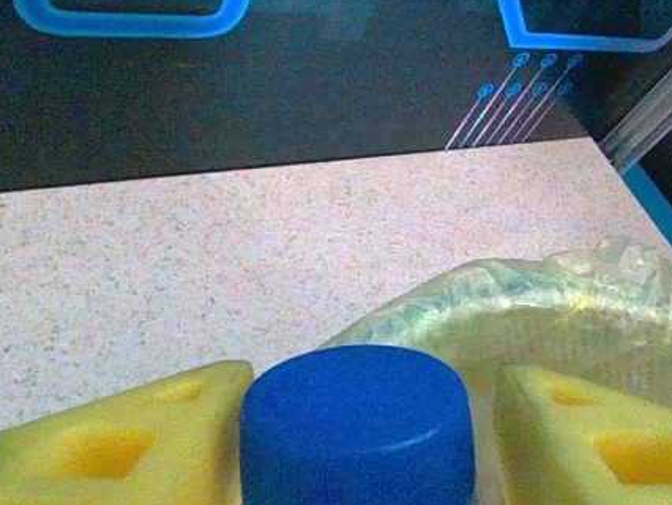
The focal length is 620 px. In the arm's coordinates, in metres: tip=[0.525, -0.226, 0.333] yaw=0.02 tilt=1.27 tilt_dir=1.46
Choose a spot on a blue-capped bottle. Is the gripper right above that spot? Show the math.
Blue-capped bottle: at (355, 415)
Spot straight below the gripper: (374, 393)
Error right in the picture ≈ -0.010 m
Error up in the picture ≈ -0.012 m
Picture right, in the arm's axes = (cos(yaw), sin(yaw)) = (cos(0.02), sin(0.02)) = (1.000, 0.020)
Picture up, in the arm's axes = (-sin(yaw), cos(yaw)) = (-0.020, 1.000)
Move = error right × picture right + error up × picture up = -0.010 × (1.000, 0.020) + (-0.012) × (-0.020, 1.000) = (-0.010, -0.012) m
Target = tip + move = (0.525, -0.226) + (-0.010, -0.012) = (0.515, -0.238) m
Length of the move = √((-0.010)² + (-0.012)²) = 0.016 m
Lined up (within 0.02 m)? 0.016 < 0.02, so yes
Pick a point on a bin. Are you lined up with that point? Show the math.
Bin: at (619, 292)
Spot straight below the gripper: (374, 393)
Error right in the picture ≈ 0.092 m
Error up in the picture ≈ 0.061 m
Picture right, in the arm's axes = (cos(yaw), sin(yaw)) = (cos(0.02), sin(0.02)) = (1.000, 0.020)
Picture up, in the arm's axes = (-sin(yaw), cos(yaw)) = (-0.020, 1.000)
Move = error right × picture right + error up × picture up = 0.092 × (1.000, 0.020) + 0.061 × (-0.020, 1.000) = (0.091, 0.063) m
Target = tip + move = (0.525, -0.226) + (0.091, 0.063) = (0.616, -0.163) m
Length of the move = √(0.091² + 0.063²) = 0.111 m
Lined up (within 0.02 m)? 0.111 ≥ 0.02, so no
